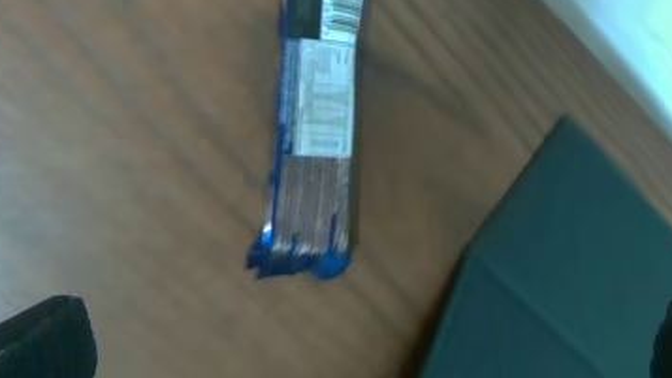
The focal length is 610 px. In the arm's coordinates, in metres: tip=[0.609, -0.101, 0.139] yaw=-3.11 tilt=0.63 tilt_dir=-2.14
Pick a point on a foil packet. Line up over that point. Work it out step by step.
Foil packet: at (307, 237)
Going straight down, the gripper lands at: (219, 224)
Offset right in the picture ≈ 0.029 m
Offset up in the picture ≈ -0.004 m
Picture right, in the arm's axes = (cos(yaw), sin(yaw)) = (cos(-3.11), sin(-3.11)) = (-1.000, -0.032)
Picture up, in the arm's axes = (-sin(yaw), cos(yaw)) = (0.032, -1.000)
Move = offset right × picture right + offset up × picture up = 0.029 × (-1.000, -0.032) + (-0.004) × (0.032, -1.000) = (-0.029, 0.003) m
Target = tip + move = (0.609, -0.101) + (-0.029, 0.003) = (0.580, -0.098) m
Distance to move = √((-0.029)² + 0.003²) = 0.029 m
Lined up already (within 0.02 m)? 0.029 ≥ 0.02, so no
